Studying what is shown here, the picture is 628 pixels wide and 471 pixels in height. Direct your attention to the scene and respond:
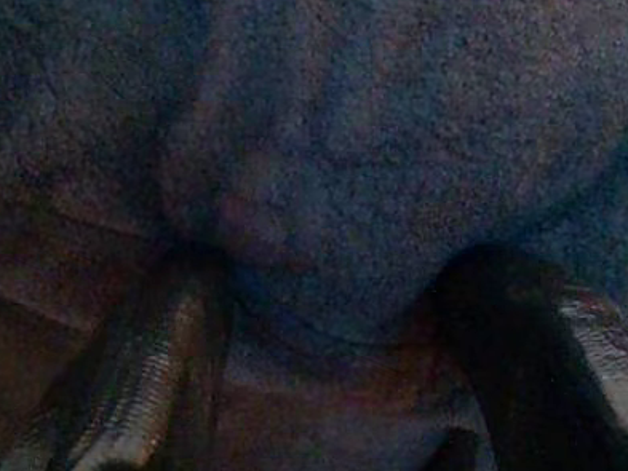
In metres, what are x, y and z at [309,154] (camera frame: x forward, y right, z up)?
(0.089, -0.001, 0.011)

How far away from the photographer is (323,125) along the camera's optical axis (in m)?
0.087

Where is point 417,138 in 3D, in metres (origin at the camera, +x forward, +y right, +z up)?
(0.088, 0.014, 0.013)

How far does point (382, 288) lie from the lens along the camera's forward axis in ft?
0.331

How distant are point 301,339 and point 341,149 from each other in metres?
0.036

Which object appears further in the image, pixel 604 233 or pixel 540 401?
pixel 604 233

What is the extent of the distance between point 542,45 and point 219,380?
6.6 centimetres

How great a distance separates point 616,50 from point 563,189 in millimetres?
20

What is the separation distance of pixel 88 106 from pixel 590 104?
70 mm

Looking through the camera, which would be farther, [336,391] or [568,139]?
[336,391]

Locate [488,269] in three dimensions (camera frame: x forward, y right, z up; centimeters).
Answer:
(9.2, 2.5, -0.5)

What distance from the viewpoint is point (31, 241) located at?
0.107 m

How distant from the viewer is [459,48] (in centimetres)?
8.5

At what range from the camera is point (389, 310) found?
0.105 metres

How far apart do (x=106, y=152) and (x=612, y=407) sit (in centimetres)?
7.1

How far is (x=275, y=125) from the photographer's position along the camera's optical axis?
8.8 centimetres

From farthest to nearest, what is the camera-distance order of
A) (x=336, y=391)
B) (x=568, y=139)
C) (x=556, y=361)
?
(x=336, y=391)
(x=568, y=139)
(x=556, y=361)

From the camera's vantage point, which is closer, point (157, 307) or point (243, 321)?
point (157, 307)

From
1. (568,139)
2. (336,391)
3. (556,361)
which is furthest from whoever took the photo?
(336,391)

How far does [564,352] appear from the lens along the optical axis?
0.069 m

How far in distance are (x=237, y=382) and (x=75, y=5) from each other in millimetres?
70

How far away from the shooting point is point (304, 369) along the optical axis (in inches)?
4.42

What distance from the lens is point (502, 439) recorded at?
87 millimetres
